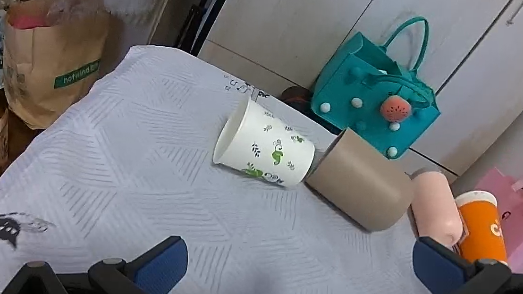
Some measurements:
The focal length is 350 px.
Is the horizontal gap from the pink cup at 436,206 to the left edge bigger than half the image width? yes
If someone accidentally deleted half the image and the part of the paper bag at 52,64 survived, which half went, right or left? right
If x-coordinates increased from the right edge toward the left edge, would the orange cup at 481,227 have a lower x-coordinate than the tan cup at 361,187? yes
